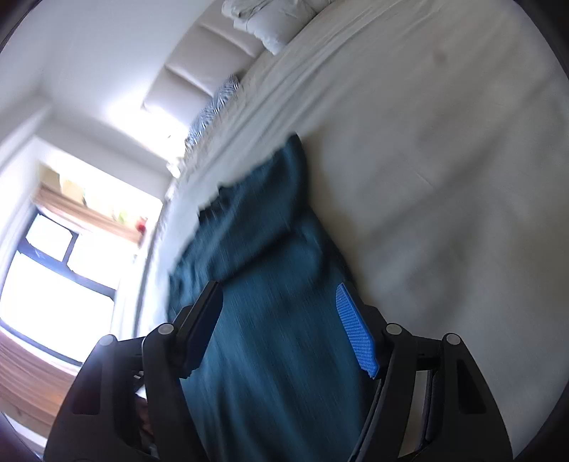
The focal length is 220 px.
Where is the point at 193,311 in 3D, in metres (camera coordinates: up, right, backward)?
(-0.035, -0.037, -0.090)

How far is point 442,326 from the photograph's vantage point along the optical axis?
0.117 metres

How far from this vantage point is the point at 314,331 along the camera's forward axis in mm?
197

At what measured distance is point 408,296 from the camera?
149 mm

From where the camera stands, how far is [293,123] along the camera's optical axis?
423mm

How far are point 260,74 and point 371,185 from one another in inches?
46.52

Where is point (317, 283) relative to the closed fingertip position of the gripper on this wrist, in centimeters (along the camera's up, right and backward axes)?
(-1.4, 3.8, -9.0)

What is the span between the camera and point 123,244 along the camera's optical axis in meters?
2.484

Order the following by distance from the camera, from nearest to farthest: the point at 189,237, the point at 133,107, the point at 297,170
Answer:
1. the point at 297,170
2. the point at 189,237
3. the point at 133,107

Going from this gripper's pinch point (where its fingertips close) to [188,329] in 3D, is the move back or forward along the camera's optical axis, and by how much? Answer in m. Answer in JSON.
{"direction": "back", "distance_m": 0.051}

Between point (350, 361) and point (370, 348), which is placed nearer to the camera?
point (370, 348)

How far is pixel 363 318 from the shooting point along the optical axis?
8.0 centimetres

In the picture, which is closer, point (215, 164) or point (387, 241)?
point (387, 241)

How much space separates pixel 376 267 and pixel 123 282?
304.2 cm

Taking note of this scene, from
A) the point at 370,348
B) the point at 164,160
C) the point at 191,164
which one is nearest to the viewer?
the point at 370,348

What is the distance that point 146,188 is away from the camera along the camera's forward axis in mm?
2270

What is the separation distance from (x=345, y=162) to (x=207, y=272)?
0.955 ft

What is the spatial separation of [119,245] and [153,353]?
3.225 m

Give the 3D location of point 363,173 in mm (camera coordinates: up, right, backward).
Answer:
(68, 97, -234)

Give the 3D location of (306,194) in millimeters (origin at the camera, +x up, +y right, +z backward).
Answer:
(52, 38, -295)

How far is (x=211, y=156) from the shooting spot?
0.933 meters

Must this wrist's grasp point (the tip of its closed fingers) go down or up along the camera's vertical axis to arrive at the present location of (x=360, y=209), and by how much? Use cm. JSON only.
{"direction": "up", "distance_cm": 6.1}

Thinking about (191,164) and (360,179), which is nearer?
(360,179)

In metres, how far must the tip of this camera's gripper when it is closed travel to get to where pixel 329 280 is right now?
0.094

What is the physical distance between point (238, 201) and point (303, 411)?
13.67 inches

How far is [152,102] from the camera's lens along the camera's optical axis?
1662 millimetres

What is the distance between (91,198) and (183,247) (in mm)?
2753
